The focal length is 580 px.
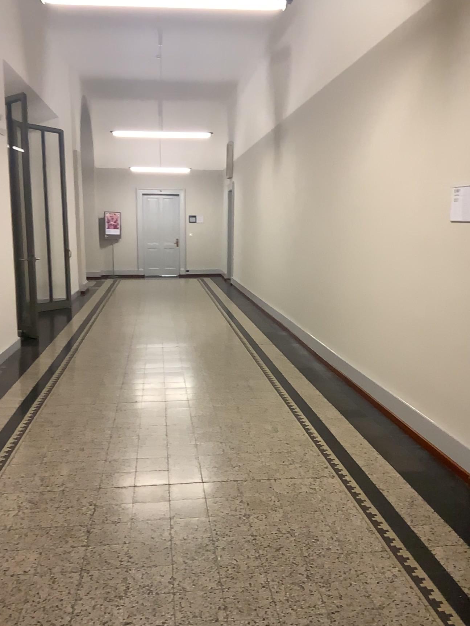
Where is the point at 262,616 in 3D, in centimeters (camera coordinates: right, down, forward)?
(10, 118, 225)

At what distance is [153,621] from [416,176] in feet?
10.8

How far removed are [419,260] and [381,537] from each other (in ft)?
6.62

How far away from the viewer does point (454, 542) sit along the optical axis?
2.79 metres

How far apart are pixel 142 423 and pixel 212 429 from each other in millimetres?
539

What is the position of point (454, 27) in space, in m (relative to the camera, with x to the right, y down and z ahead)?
(1.36, -1.76, 3.58)

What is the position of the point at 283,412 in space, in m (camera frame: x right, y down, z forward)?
(0.39, 0.80, 4.62)

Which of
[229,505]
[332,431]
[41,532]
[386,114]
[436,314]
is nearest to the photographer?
[41,532]

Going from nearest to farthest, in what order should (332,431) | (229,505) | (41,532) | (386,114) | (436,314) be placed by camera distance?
(41,532)
(229,505)
(436,314)
(332,431)
(386,114)

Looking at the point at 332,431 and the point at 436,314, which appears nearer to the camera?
the point at 436,314

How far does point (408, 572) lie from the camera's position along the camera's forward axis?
254 cm

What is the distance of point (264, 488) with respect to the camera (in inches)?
131

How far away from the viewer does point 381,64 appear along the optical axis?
4.73 m

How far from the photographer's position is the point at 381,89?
4.75m

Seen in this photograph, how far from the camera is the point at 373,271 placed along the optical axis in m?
4.97

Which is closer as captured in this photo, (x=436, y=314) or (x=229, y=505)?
(x=229, y=505)

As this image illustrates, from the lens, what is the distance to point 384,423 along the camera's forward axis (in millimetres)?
4418

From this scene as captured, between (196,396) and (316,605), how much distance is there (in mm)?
2778

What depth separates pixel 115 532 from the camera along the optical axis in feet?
9.32

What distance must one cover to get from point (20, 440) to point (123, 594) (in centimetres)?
194

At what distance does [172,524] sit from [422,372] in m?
2.10

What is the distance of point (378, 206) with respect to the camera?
484cm
